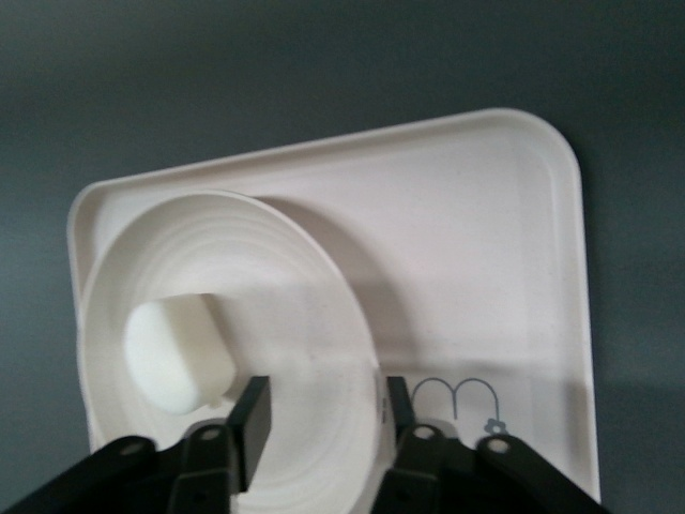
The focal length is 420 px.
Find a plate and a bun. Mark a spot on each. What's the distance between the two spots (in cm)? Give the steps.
Plate: pixel (288, 280), depth ≈ 21.7 cm
Bun: pixel (177, 359), depth ≈ 20.3 cm
Gap across the image ≈ 6.6 cm
Depth gap = 21.7 - 20.3 = 1.4 cm
Straight-line distance = sqrt(gap across the image^2 + depth gap^2) = sqrt(6.6^2 + 1.4^2) = 6.7 cm
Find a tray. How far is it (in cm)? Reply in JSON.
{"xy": [483, 213], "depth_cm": 18.2}
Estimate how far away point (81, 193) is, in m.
0.27
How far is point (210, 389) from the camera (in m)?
0.21
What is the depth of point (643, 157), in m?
0.16
